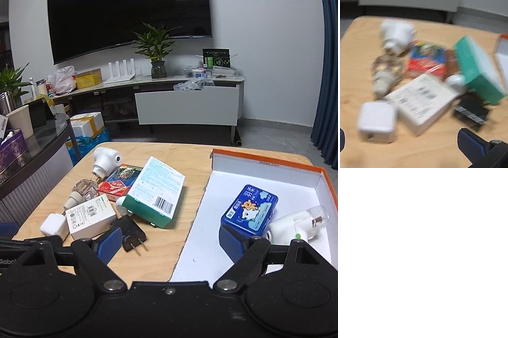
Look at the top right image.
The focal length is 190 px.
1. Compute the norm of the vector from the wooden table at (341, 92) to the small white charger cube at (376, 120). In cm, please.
Just about 9.3 centimetres.
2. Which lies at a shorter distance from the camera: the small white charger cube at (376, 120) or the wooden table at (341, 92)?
The small white charger cube, I think.
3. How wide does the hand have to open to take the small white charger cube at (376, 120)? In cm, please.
I'd estimate 4.4 centimetres.
